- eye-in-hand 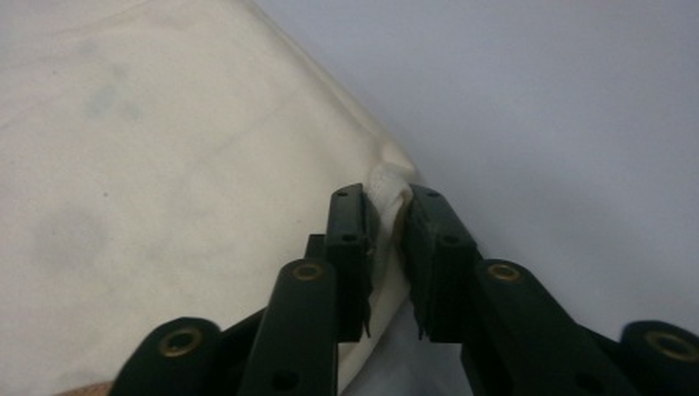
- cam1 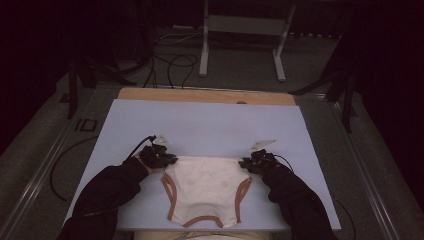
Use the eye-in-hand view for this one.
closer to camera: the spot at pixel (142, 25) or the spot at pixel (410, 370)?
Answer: From the camera's viewpoint, the closer of the spot at pixel (142, 25) and the spot at pixel (410, 370) is the spot at pixel (410, 370).
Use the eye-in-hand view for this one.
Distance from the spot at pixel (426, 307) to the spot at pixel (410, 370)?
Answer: The direct distance between the spot at pixel (410, 370) and the spot at pixel (426, 307) works out to 3.1 cm.
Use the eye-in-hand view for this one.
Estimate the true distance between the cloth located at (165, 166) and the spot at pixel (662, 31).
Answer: Taking depth into account, the cloth located at (165, 166) and the spot at pixel (662, 31) are 19.4 cm apart.
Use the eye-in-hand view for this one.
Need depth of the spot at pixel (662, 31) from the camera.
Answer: The picture puts the spot at pixel (662, 31) at a depth of 13.9 cm.
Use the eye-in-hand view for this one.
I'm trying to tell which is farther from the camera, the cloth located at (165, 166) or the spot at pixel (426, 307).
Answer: Comparing how far the cloth located at (165, 166) and the spot at pixel (426, 307) are from the camera, the farther is the cloth located at (165, 166).
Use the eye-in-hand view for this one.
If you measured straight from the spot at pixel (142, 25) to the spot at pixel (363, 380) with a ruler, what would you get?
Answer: The direct distance between the spot at pixel (142, 25) and the spot at pixel (363, 380) works out to 16.2 cm.
